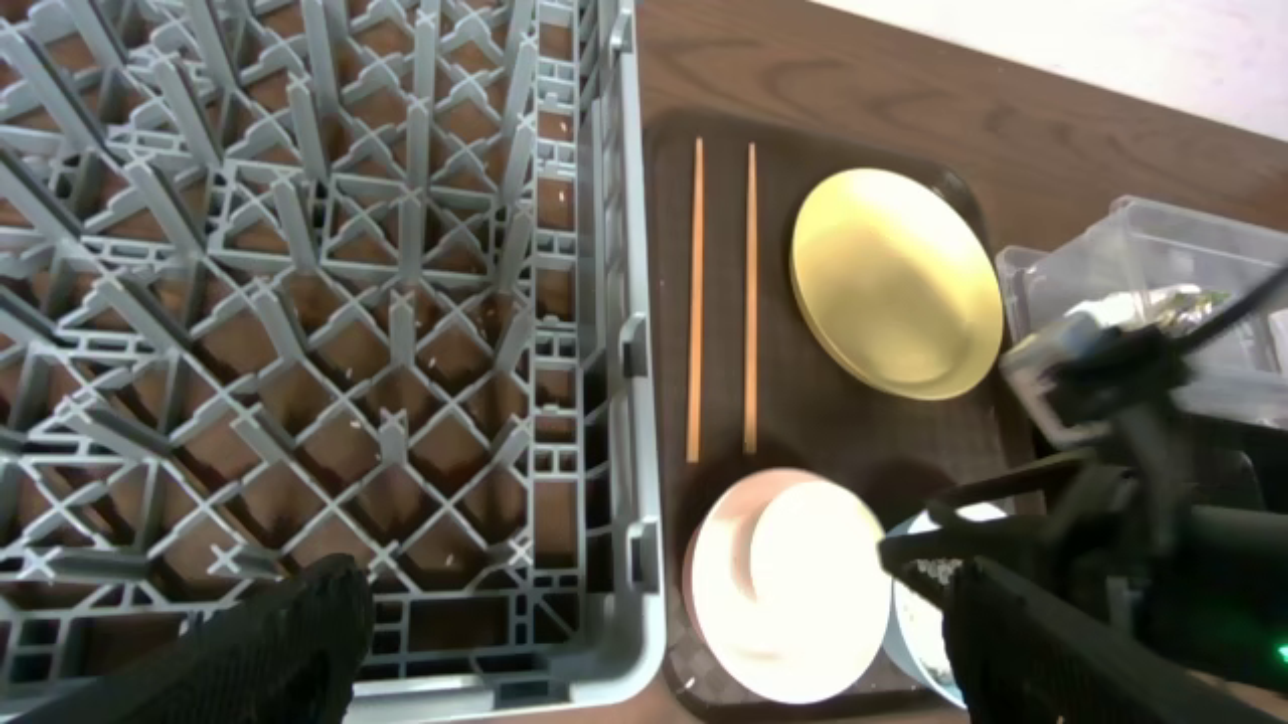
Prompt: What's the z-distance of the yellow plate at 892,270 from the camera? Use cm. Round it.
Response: 50 centimetres

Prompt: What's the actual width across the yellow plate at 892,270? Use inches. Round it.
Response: 7 inches

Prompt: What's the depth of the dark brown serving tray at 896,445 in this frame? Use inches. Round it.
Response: 18 inches

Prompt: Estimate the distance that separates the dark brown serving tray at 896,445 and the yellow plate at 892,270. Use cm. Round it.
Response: 14 centimetres

